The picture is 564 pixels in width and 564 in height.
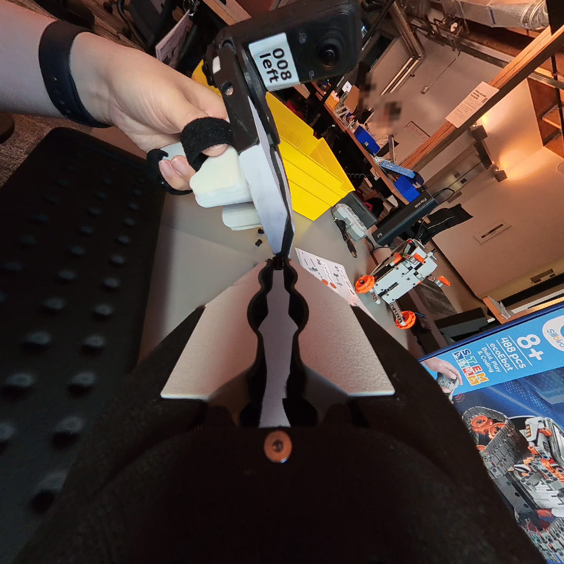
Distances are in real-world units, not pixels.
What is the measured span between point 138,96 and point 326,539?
236mm

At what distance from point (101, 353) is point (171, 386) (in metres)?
0.104

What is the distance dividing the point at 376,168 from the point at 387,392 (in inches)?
99.72

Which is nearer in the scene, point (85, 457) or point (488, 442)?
point (85, 457)

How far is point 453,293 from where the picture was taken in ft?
15.714

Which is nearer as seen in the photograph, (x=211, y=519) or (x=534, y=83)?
(x=211, y=519)

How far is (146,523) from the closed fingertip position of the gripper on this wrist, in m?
0.127

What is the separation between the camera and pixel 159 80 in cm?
16.1

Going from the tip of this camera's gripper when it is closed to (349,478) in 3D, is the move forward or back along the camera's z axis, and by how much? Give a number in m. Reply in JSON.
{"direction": "back", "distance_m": 0.108}

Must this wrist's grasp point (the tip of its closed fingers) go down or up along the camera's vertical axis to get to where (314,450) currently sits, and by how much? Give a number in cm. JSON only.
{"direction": "down", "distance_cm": 4.8}

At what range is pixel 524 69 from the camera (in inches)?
95.85

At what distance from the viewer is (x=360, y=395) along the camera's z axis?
0.064 metres

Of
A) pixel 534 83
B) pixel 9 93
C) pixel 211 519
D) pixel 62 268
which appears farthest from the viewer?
pixel 534 83

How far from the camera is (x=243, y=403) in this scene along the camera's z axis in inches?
2.87

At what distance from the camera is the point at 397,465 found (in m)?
0.047

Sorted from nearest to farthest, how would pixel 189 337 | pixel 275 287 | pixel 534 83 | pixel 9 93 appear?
pixel 189 337 < pixel 9 93 < pixel 275 287 < pixel 534 83

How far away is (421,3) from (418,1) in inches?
3.60

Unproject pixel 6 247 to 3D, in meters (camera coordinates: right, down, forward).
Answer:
(-0.163, -0.021, 0.140)

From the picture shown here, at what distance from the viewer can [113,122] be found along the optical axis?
0.631 feet

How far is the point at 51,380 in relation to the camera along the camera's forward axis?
12.0 cm

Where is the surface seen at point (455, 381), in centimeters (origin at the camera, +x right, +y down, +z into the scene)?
(26.1, 15.0, 35.6)

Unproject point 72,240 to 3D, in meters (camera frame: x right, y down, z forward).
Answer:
(-0.146, -0.029, 0.165)

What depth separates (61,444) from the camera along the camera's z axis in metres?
0.109

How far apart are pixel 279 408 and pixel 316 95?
4322 mm

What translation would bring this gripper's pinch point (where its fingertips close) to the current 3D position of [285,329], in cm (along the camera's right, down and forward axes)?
(0.5, 6.8, 12.0)

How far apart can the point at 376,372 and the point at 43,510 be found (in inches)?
5.70

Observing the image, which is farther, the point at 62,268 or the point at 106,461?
the point at 62,268
